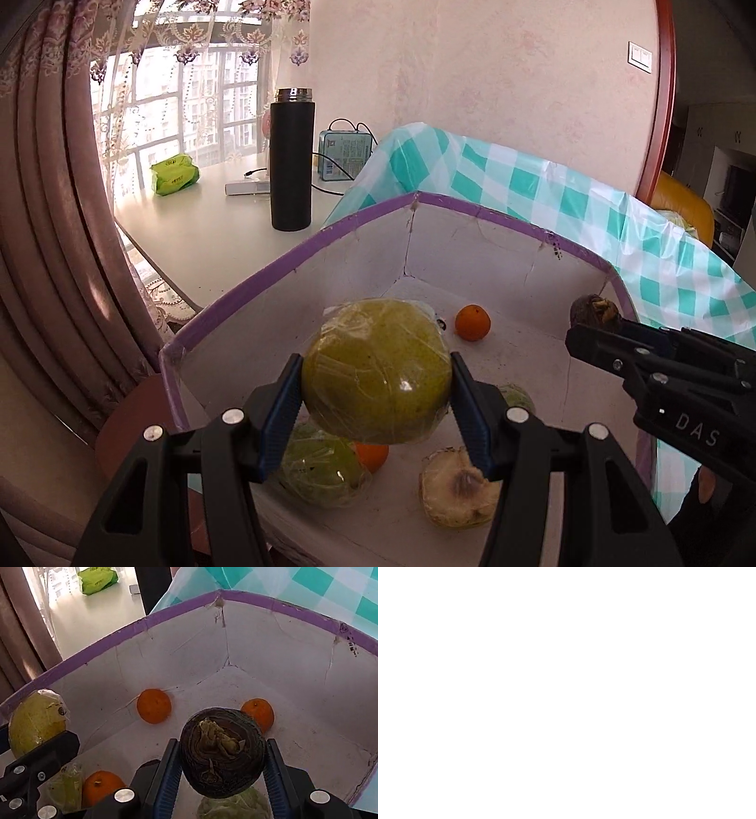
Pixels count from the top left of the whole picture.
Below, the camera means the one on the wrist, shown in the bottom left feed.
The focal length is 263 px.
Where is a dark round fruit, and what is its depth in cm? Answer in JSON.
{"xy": [223, 756], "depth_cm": 10.5}
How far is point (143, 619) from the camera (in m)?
0.281
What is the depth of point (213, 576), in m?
0.338
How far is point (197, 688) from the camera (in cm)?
35.4
